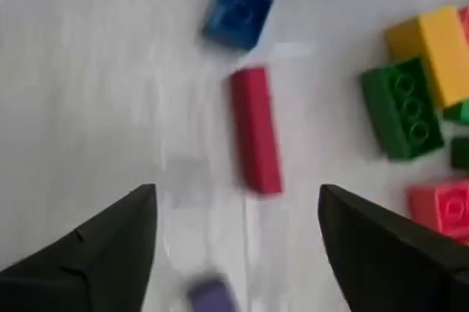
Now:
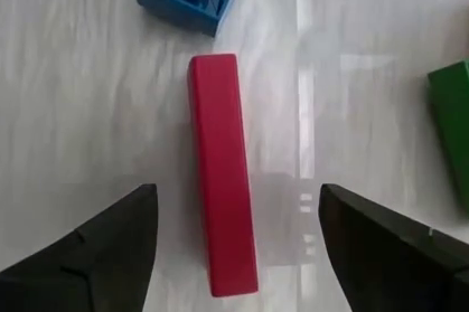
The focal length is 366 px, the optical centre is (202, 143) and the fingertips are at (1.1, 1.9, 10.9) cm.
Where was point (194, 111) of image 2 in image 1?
[238, 102]
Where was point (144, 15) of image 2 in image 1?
[203, 36]
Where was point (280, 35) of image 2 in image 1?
[278, 47]
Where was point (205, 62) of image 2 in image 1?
[252, 70]
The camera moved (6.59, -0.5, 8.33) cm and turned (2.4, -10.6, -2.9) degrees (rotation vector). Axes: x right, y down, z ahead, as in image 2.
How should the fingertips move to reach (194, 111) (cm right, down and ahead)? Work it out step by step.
Match in image 1: (238, 102)
Lens distortion: small
With the camera's turn undone = (238, 102) rotated by (-2.4, 10.6, 2.9) degrees = (310, 120)
Parallax in x = 310 - 194 = 116 px
Pixels from centre = 310 - 202 = 108 px
Depth = (focal length * move right - pixels from centre * move ahead) / parallax = (366 * 6.59 - 108 * 8.33) / 116 = (2411.94 - 899.64) / 116 = 1512.3 / 116 = 13.0 cm
Right of the camera = (x - centre x) * depth / focal length = (194 - 202) * 13.0 / 366 = -0.3 cm
Down from the camera = (y - centre y) * depth / focal length = (111 - 143) * 13.0 / 366 = -1.1 cm
Offset = (right, down, depth) - fingertips = (-0.3, -1.1, 13.0) - (1.1, 1.9, 10.9) = (-1.4, -3.0, 2.1) cm
Would the fingertips close on that exact spot? no
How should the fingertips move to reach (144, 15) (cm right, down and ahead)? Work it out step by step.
Match in image 1: (203, 36)
Lens distortion: small
With the camera's turn undone = (203, 36) rotated by (-2.4, 10.6, 2.9) degrees = (276, 53)
Parallax in x = 276 - 144 = 132 px
Pixels from centre = 276 - 202 = 74 px
Depth = (focal length * move right - pixels from centre * move ahead) / parallax = (366 * 6.59 - 74 * 8.33) / 132 = (2411.94 - 616.42) / 132 = 1795.52 / 132 = 13.6 cm
Right of the camera = (x - centre x) * depth / focal length = (144 - 202) * 13.6 / 366 = -2.2 cm
Down from the camera = (y - centre y) * depth / focal length = (15 - 143) * 13.6 / 366 = -4.8 cm
Offset = (right, down, depth) - fingertips = (-2.2, -4.8, 13.6) - (1.1, 1.9, 10.9) = (-3.3, -6.7, 2.7) cm
Would the fingertips close on that exact spot? no
